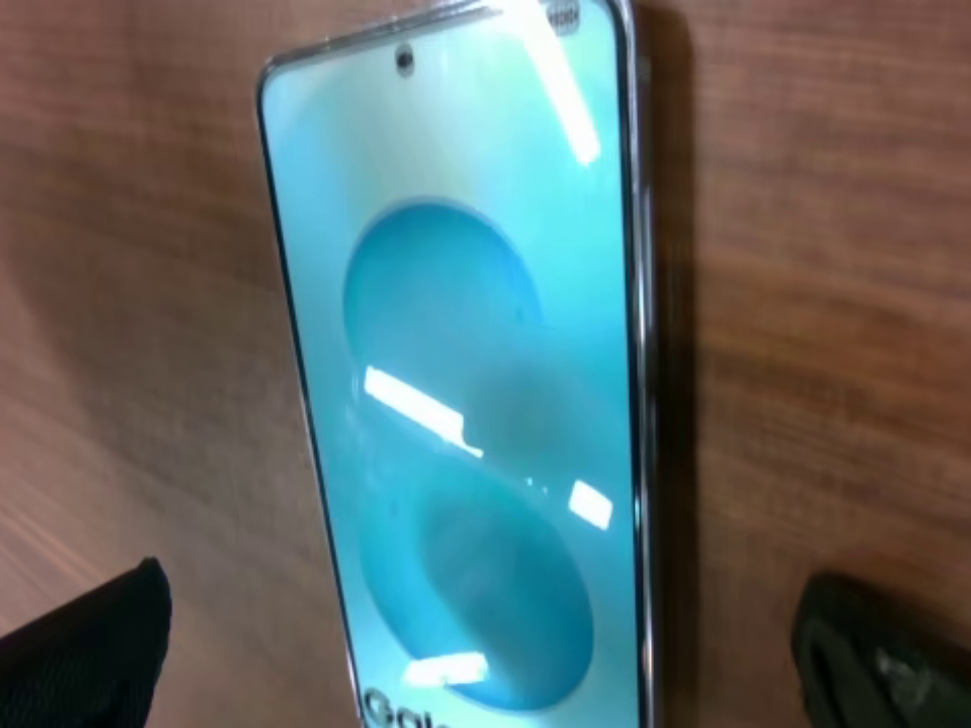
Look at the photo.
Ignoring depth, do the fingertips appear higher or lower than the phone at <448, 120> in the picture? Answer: lower
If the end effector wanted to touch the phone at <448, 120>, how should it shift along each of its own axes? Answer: 5 mm to the left, 63 mm up and 29 mm forward
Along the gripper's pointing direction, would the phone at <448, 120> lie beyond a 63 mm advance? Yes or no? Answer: no
